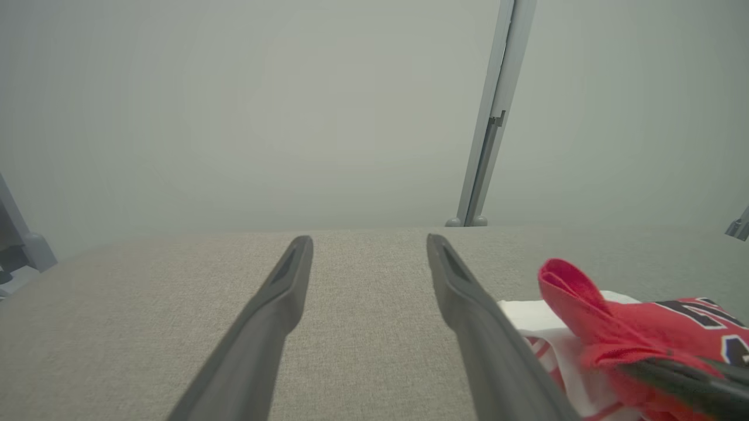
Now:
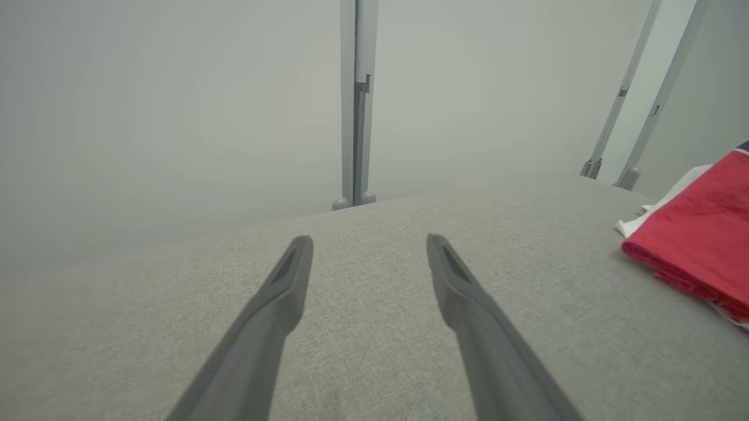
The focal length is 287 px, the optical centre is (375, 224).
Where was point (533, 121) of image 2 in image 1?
[672, 169]
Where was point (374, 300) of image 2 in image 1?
[516, 301]
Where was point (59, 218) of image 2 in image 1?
[249, 198]
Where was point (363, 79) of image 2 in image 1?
[498, 114]
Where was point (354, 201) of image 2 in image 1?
[466, 222]
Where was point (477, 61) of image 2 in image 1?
[616, 104]
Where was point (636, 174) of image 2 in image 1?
out of view
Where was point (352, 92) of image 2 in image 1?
[486, 124]
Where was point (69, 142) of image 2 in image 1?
[270, 145]
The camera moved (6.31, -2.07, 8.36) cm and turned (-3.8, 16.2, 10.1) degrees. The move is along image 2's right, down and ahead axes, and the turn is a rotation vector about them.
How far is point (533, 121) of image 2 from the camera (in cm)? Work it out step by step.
In image 1: (672, 169)
Lens distortion: too large to triangulate
Estimated depth ≈ 84.6 cm
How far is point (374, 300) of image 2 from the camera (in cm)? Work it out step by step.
In image 1: (516, 301)
Lens distortion: small
Corrected for the turn = (516, 301) rotated by (3.8, -16.2, -10.1) degrees = (433, 258)
Parallax in x = 433 - 374 = 59 px
Pixels from centre = 433 - 375 = 58 px
Depth = (focal length * move right - pixels from centre * move ahead) / parallax = (287 * 6.31 - 58 * 8.36) / 59 = (1810.97 - 484.88) / 59 = 1326.09 / 59 = 22.5 cm
